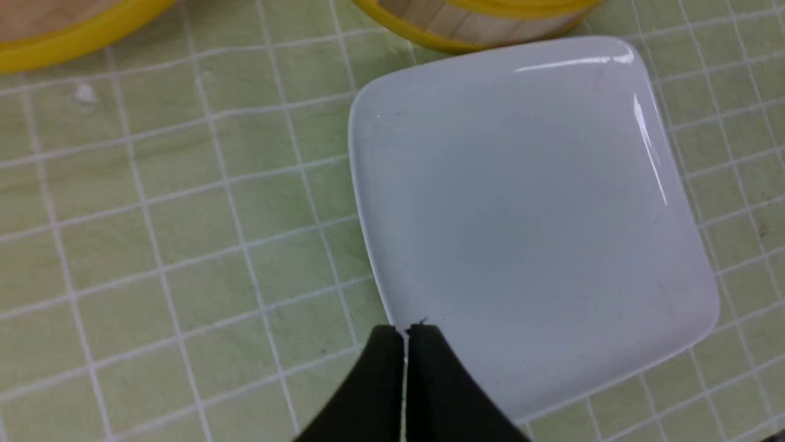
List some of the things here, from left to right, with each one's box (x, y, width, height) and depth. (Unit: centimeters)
1. yellow bowl: [0, 0, 174, 73]; 27.2 cm
2. white square plate: [349, 37, 370, 382]; 39.0 cm
3. yellow bowl: [354, 0, 245, 53]; 36.5 cm

